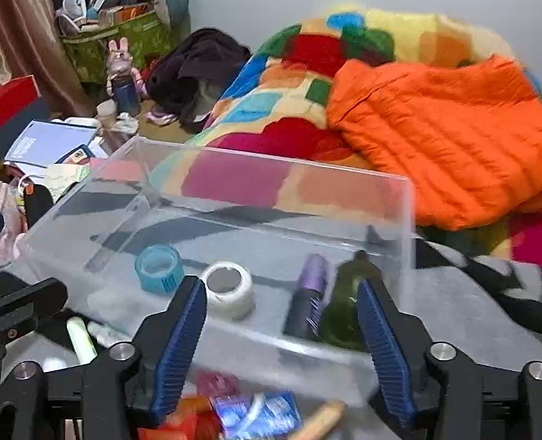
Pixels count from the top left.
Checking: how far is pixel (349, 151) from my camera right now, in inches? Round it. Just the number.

21

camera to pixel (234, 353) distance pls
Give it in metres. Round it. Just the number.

0.18

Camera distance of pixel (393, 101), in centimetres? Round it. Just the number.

52

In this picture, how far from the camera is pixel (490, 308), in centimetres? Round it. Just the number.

22

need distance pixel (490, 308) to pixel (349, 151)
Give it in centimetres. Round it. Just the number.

36

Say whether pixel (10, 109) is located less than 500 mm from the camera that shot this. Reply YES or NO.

NO

